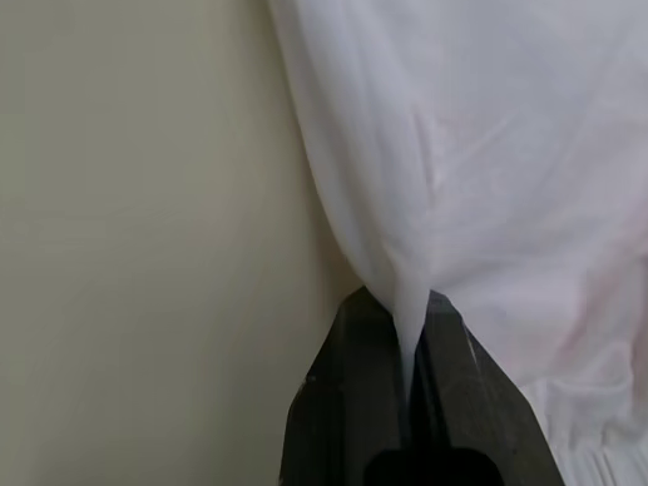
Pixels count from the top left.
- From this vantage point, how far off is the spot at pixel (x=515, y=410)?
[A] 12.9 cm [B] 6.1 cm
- B
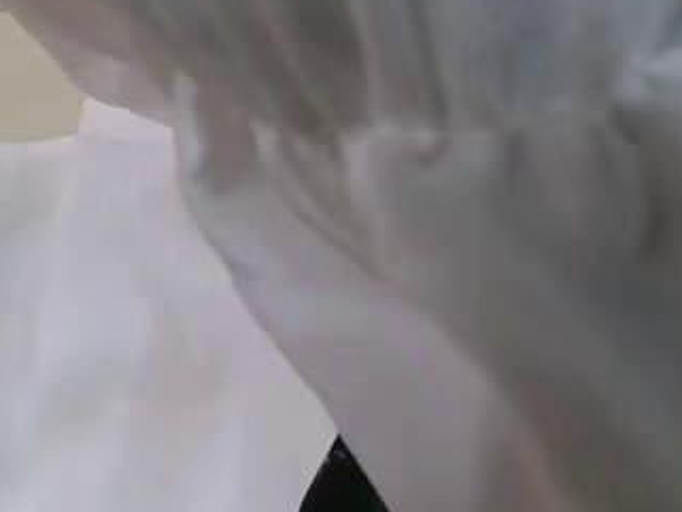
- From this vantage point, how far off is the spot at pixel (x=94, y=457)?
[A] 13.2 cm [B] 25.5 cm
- B
